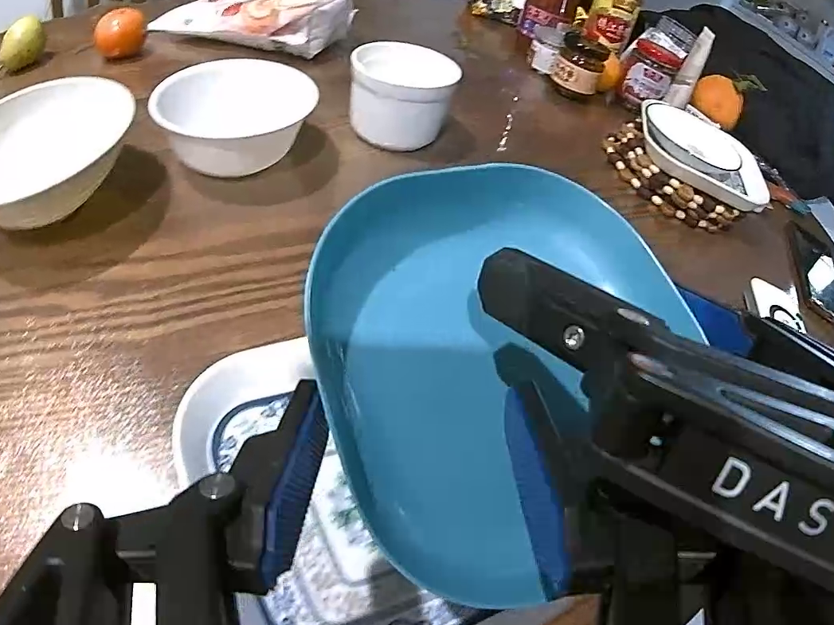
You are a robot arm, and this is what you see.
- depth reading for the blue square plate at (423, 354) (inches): 5.7
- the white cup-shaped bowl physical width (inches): 3.0
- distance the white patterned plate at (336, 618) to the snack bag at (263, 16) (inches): 19.2
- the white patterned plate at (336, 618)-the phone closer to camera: white patterned plate
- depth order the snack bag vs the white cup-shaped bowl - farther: snack bag
